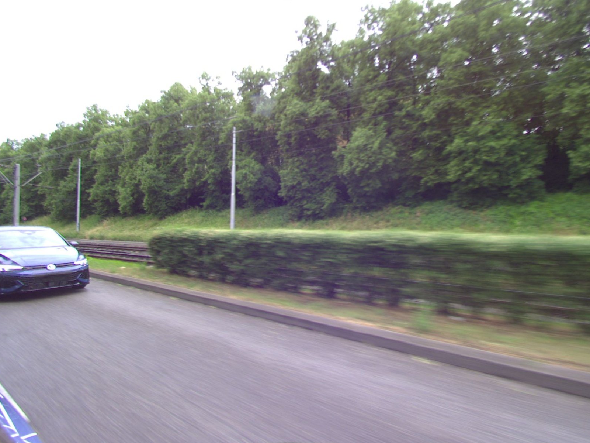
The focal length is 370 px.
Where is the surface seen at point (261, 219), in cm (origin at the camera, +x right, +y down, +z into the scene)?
(-322, -21, 3488)

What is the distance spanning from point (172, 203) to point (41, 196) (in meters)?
42.4

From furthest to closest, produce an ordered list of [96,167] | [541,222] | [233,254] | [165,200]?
1. [96,167]
2. [165,200]
3. [541,222]
4. [233,254]

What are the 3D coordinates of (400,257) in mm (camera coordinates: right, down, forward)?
(1711, 575, 5988)

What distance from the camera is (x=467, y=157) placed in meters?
24.8

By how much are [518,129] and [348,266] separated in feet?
79.8

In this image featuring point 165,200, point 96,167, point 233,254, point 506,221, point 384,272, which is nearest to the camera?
point 384,272

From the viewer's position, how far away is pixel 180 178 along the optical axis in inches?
1768

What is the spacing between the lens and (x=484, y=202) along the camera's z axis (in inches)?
991

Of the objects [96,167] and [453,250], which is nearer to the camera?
[453,250]

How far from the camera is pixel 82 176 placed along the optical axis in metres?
56.3

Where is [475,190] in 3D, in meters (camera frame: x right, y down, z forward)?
(12.51, -2.07, 25.61)

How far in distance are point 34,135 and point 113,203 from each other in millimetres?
33282

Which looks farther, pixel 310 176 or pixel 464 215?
pixel 310 176

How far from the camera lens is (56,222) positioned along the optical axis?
5932 cm

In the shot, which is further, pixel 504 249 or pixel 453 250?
pixel 453 250

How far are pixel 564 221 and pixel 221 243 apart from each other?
2120 cm

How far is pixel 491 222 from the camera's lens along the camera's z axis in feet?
76.3

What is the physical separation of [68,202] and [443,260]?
63.0 metres

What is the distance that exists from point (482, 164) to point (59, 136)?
63253 millimetres

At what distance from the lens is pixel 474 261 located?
524cm

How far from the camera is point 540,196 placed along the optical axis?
78.1 ft

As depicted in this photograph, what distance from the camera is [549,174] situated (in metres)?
33.3
